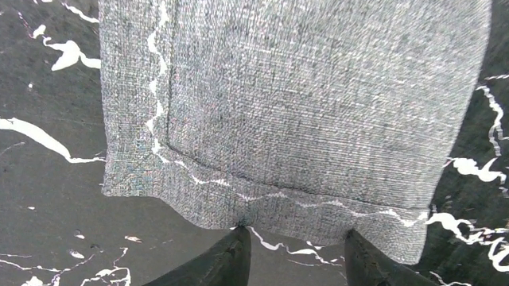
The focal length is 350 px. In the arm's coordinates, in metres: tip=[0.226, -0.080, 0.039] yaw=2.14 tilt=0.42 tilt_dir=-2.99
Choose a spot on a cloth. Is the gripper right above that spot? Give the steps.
Cloth: at (285, 102)
Where the gripper would land: (296, 234)
Gap right in the image: about -0.005 m
Gap up in the image: about 0.059 m
Image right, in the arm's axes = (cos(yaw), sin(yaw)) = (cos(2.14), sin(2.14)) = (-0.539, 0.842)
Image up, in the arm's axes = (-sin(yaw), cos(yaw)) = (-0.842, -0.539)
Move = gap right * image right + gap up * image up = -0.005 * (-0.539, 0.842) + 0.059 * (-0.842, -0.539) = (-0.047, -0.036) m
New position = tip + move = (0.226, -0.080) + (-0.047, -0.036) = (0.179, -0.116) m
Distance to move = sqrt((-0.047)^2 + (-0.036)^2) = 0.059 m
Lined up (within 0.02 m)? 0.059 >= 0.02, so no
